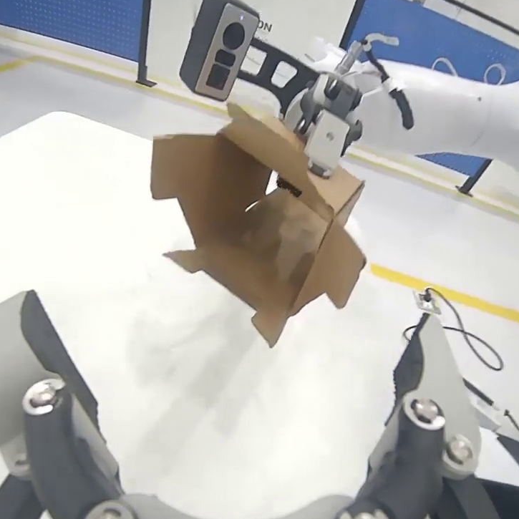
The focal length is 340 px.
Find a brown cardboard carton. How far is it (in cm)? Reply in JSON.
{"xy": [279, 250], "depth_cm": 27.0}
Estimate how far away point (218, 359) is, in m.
0.333
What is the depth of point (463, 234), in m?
2.311
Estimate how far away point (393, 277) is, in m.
1.699
